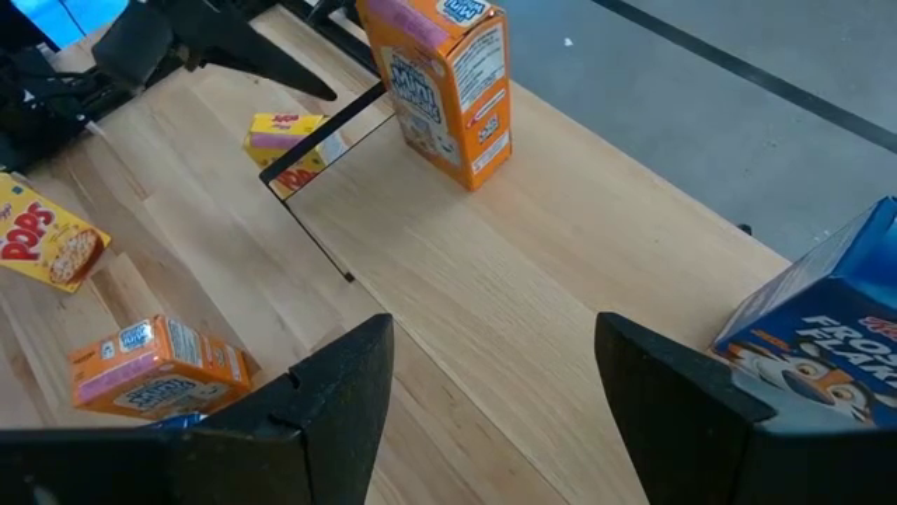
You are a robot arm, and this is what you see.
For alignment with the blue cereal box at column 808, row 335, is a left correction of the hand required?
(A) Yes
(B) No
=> (B)
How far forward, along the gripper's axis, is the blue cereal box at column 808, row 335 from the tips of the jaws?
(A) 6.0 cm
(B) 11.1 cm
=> (A)
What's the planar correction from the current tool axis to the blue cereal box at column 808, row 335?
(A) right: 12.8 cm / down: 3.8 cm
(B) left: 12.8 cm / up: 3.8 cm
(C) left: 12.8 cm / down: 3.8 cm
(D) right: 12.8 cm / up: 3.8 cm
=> (A)
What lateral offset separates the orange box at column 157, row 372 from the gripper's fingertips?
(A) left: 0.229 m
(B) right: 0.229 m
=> (A)
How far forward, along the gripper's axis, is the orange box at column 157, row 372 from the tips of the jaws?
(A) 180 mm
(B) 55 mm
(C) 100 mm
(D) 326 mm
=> (A)
